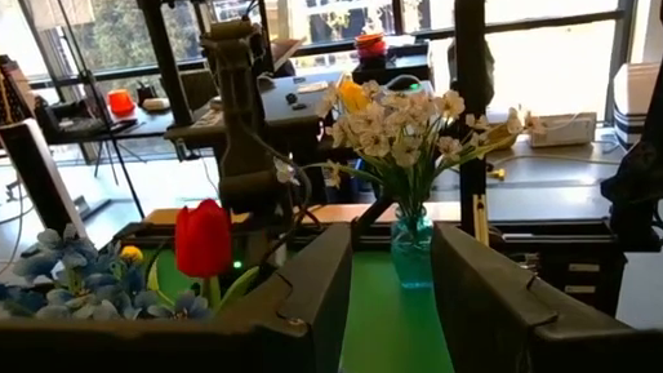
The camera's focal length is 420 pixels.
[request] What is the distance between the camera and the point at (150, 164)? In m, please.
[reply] 4.31m
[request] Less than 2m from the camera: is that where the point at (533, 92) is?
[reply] nope
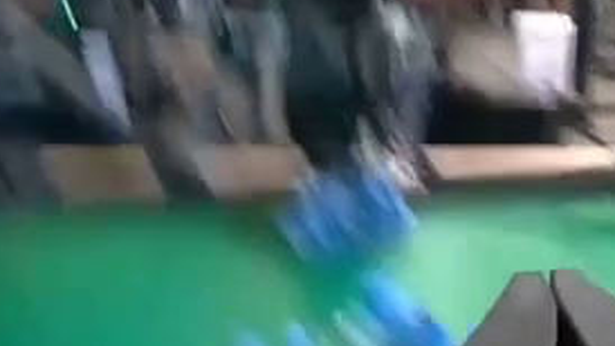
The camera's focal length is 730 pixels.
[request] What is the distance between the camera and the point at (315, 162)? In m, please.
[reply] 0.75m
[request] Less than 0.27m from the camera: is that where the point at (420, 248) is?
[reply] nope
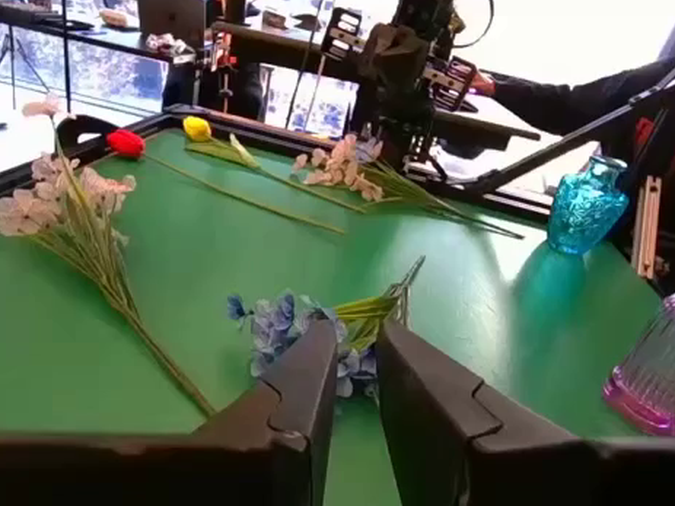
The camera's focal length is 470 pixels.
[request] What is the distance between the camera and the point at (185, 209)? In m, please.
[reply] 0.54m
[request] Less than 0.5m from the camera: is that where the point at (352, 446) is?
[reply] yep
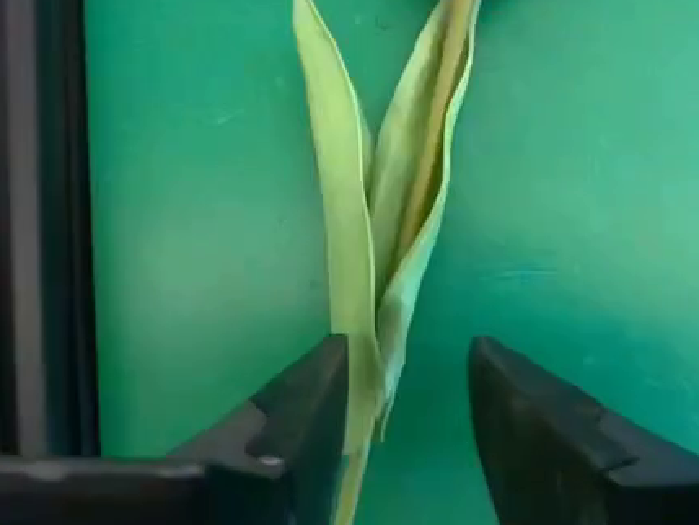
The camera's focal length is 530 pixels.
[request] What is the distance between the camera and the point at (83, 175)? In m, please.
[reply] 0.14m
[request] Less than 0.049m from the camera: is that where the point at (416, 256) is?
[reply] nope
